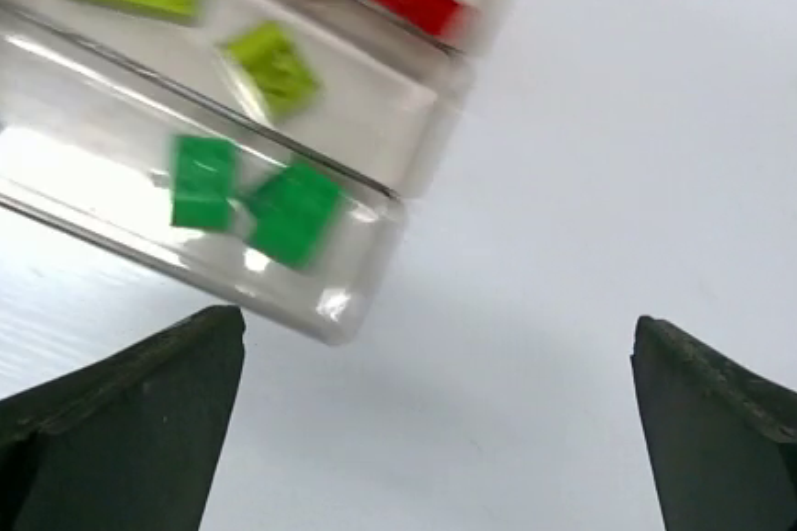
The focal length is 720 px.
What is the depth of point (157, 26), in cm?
37.1
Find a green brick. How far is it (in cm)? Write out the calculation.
Position in the image: (292, 204)
Endpoints: (264, 252), (313, 170)
Size in the image = sqrt((313 - 264)**2 + (252 - 170)**2) = 96 px
Real size ~ 4.7 cm
Depth = focal length * real size / size in the image = 720 * 4.7 / 96 = 35.2 cm
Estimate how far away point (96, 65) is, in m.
0.362
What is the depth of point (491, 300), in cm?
43.4
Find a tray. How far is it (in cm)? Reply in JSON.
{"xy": [89, 89], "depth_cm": 36.1}
